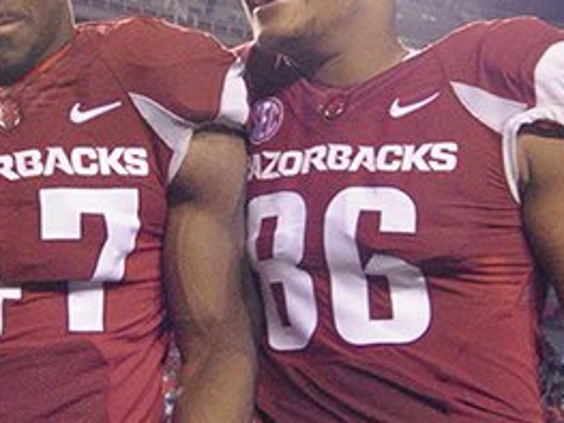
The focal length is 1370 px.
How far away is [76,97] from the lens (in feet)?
7.66

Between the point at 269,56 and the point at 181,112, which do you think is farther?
the point at 269,56

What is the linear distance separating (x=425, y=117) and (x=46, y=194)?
77 cm

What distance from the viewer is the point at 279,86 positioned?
281cm

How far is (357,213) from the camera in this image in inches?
100

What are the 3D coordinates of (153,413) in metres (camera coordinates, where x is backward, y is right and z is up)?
(-2.27, -0.21, -0.34)

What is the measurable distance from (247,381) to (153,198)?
36 centimetres

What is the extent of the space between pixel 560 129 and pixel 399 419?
1.96ft

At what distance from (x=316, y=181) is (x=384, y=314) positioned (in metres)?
0.28

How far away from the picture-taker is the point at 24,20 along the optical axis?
2.33 metres

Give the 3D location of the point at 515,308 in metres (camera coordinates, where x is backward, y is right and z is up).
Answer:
(-2.57, 0.43, -0.18)

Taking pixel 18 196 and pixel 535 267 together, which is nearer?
pixel 18 196

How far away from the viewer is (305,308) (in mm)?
2567

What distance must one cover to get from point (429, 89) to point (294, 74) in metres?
0.32

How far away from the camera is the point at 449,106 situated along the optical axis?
260cm

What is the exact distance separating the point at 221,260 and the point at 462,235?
461 mm

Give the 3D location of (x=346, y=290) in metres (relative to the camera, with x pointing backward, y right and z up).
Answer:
(-2.55, 0.12, -0.15)

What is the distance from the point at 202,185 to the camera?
238cm

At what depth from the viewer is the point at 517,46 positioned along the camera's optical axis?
8.49 feet

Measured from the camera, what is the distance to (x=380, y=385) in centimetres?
247

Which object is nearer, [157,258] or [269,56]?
[157,258]
